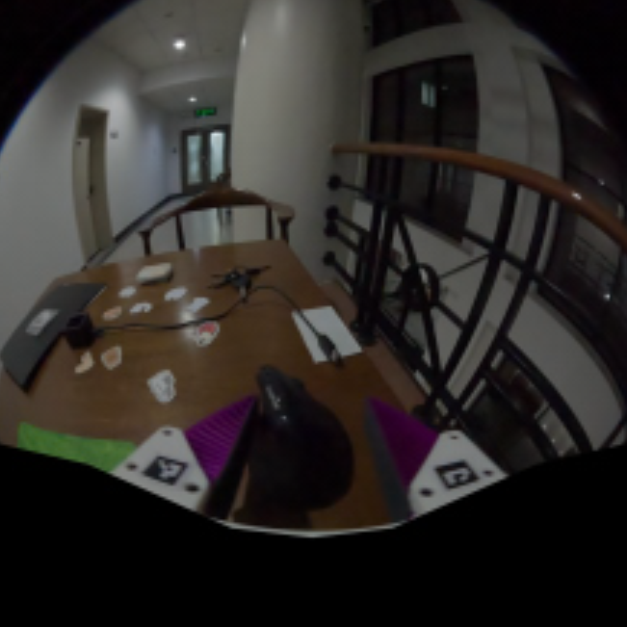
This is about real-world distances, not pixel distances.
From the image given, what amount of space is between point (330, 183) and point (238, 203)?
20.77 inches

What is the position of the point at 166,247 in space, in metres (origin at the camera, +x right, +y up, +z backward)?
(-1.766, 0.789, -2.587)

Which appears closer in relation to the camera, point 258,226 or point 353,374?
point 353,374

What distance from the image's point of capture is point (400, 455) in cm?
9.8

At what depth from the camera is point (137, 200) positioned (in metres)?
3.418

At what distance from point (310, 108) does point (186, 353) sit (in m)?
1.341

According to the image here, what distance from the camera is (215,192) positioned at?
3.401ft

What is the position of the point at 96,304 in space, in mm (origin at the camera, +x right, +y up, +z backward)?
(-393, 13, -328)

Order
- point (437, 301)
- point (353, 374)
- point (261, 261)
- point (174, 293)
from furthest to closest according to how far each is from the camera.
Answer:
point (437, 301) → point (261, 261) → point (174, 293) → point (353, 374)

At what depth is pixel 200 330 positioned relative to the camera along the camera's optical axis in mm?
303

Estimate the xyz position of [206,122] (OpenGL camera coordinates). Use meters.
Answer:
(-2.651, 4.706, -4.456)

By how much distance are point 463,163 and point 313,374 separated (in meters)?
0.601

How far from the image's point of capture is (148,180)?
3.810 m

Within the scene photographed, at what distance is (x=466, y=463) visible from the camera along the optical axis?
0.253ft

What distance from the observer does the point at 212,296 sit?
0.372 m

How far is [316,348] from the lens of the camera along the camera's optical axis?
0.293 meters

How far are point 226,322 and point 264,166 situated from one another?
1198mm

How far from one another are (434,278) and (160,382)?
76.4 cm

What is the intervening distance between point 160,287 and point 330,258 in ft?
4.075

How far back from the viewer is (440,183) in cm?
359.5

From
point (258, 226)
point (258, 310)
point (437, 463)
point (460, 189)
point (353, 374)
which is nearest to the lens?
point (437, 463)

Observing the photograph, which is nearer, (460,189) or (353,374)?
(353,374)
